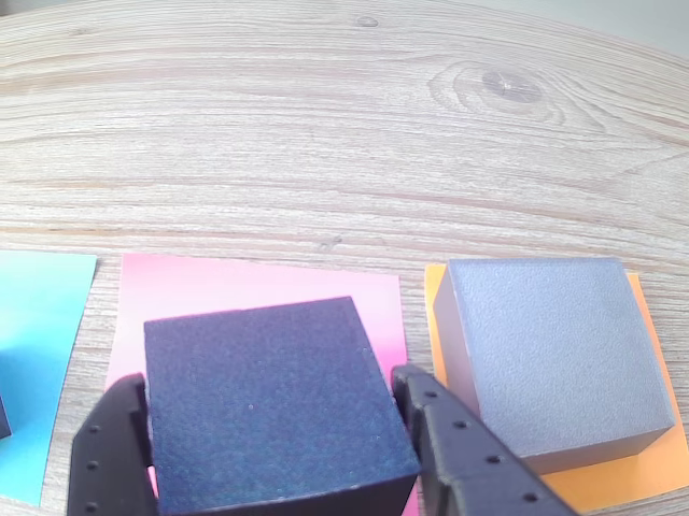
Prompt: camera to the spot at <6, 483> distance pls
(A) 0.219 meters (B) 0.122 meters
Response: A

